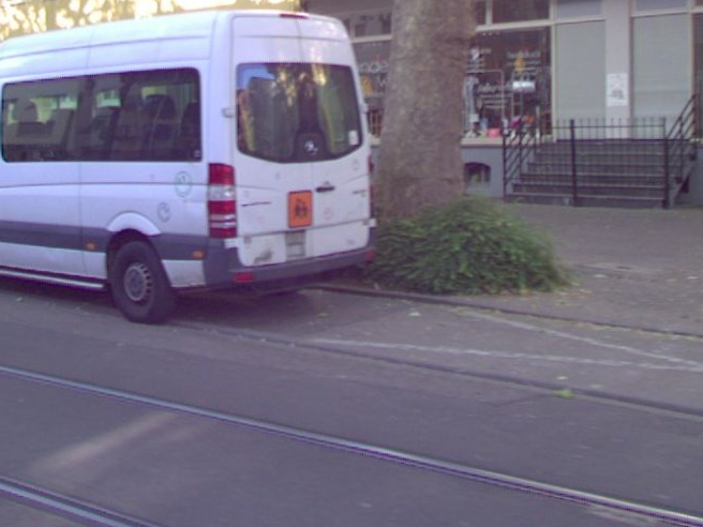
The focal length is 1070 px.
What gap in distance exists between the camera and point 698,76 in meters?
20.1

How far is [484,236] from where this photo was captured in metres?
10.2

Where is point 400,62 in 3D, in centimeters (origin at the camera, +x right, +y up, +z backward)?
(49, 197, -1075)

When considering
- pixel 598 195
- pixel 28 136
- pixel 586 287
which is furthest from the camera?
pixel 598 195

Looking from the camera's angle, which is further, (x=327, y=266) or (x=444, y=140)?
(x=444, y=140)

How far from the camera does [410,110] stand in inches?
419

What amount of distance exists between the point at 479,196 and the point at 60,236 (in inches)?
176

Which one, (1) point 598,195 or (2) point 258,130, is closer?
(2) point 258,130

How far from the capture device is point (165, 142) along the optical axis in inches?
335

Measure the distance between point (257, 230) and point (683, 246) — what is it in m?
8.13

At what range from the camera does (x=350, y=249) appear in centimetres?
943

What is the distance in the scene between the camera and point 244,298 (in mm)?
8958

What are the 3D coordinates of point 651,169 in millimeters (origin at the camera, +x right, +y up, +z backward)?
(5290, 1662, -19536)

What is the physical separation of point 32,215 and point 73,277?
0.78 metres

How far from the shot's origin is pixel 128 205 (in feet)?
29.5

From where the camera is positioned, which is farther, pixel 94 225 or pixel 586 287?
pixel 586 287

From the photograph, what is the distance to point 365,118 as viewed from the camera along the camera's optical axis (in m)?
9.56

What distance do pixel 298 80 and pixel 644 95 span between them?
12.9 metres

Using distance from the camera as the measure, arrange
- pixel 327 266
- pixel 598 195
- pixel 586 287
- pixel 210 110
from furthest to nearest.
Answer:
pixel 598 195, pixel 586 287, pixel 327 266, pixel 210 110

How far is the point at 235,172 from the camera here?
831cm

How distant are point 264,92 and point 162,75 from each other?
917 mm

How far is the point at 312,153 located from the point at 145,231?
154 centimetres

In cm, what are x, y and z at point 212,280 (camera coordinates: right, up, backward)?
(-110, -13, -842)
